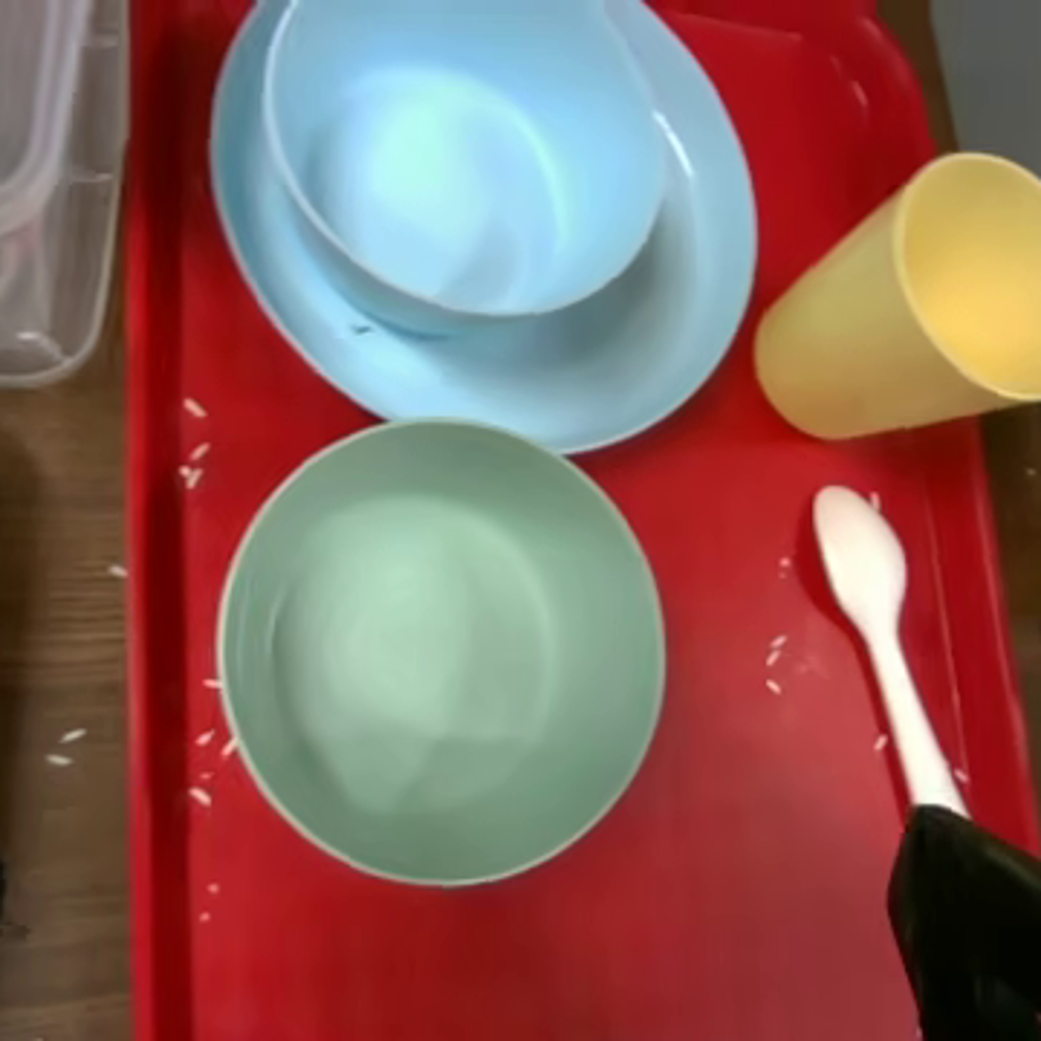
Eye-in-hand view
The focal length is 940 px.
### Measure the straight-line distance from the light-blue bowl at pixel (458,146) to the light-blue plate at pixel (704,264).
Estimated: 94 millimetres.

### how wide the pale whitish-green bowl at pixel (438,652) is?
That'd be about 118 millimetres.

### checking depth order, the pale whitish-green bowl at pixel (438,652) or the light-blue plate nearer the camera?
The pale whitish-green bowl, I think.

### The light-blue bowl at pixel (458,146) is how far from the camera?
I'd say 317 millimetres.

### Can you tell me whether the white spoon or the red tray is closer to the camera?
The red tray is nearer.

